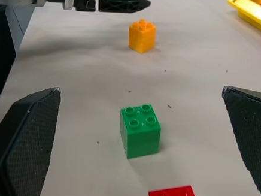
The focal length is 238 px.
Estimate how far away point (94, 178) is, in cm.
20.2
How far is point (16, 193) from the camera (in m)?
0.060
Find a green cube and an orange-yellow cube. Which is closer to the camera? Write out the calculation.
Green cube: at (139, 130), depth ≈ 20.2 cm
Orange-yellow cube: at (141, 36), depth ≈ 34.9 cm
Compare the depths: 20.2 < 34.9
Answer: green cube
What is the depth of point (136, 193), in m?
0.191
